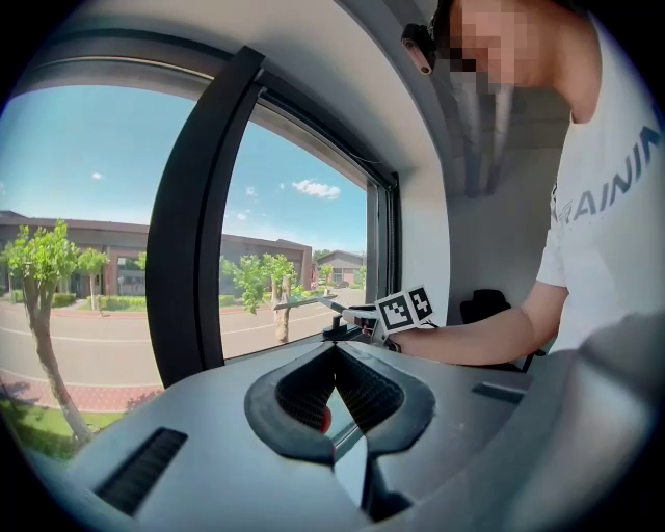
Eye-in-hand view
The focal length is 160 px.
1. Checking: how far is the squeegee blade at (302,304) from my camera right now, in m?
Maybe 0.527 m.
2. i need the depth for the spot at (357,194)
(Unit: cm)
Looks like 76.0 cm.
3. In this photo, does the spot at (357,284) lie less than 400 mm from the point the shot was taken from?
No.
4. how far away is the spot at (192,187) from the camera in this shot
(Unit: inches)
About 7.7 in.
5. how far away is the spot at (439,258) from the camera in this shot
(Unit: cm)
About 71.4 cm.
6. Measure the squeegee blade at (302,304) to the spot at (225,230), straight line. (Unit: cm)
I'd say 33.3 cm.
